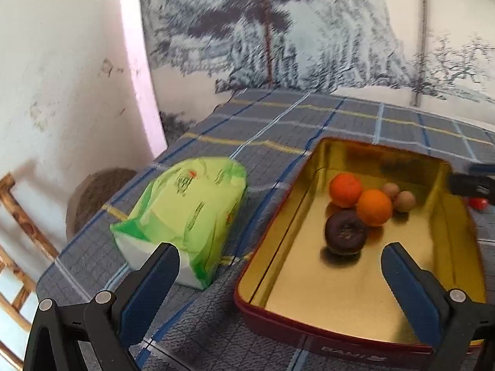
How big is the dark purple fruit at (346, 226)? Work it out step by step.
Physical size ≈ 4.3 cm
Edges: (346, 209), (346, 256)
Size in pixels = 256 - 209 = 47 px
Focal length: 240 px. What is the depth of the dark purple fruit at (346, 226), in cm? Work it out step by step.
Distance = focal length × physical size / size in pixels = 240 × 4.3 / 47 = 22.0 cm
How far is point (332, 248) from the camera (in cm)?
20.5
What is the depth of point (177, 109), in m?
0.880
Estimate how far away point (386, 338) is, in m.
0.141
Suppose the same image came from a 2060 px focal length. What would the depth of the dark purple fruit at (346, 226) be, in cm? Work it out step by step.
Distance = focal length × physical size / size in pixels = 2060 × 4.3 / 47 = 188.5 cm
